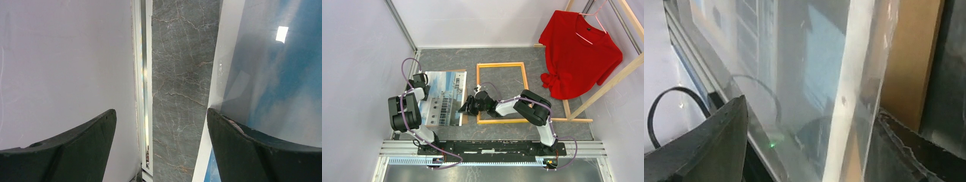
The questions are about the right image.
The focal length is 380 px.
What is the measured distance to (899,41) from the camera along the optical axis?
0.130 metres

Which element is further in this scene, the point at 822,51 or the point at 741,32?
the point at 741,32

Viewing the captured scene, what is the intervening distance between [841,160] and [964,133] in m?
0.084

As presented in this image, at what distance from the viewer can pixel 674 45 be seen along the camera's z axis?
0.569 m

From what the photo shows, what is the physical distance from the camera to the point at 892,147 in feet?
0.308

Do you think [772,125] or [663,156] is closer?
[663,156]

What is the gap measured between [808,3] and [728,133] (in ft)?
0.297

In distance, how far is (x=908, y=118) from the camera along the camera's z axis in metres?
0.138

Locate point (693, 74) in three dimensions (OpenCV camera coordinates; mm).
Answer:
(-150, -23, 502)

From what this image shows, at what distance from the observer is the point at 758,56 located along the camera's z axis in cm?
26.3

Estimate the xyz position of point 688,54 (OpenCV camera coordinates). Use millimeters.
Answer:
(-153, -49, 490)

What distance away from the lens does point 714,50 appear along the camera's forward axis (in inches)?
14.56

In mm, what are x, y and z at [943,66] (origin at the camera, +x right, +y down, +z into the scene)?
(44, -8, 119)

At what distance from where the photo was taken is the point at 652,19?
56.5 centimetres

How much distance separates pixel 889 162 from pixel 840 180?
4.55 inches

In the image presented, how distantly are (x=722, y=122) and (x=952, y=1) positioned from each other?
7.6 cm

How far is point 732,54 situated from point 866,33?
0.192 m

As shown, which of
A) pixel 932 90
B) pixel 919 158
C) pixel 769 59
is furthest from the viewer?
pixel 769 59

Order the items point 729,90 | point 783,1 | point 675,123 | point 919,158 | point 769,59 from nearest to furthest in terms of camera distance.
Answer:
point 919,158
point 783,1
point 769,59
point 729,90
point 675,123

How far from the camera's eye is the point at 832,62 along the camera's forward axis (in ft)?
0.575

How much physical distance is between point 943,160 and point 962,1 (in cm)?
4.7

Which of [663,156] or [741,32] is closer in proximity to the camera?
[663,156]

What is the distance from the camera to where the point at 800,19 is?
19.0 cm
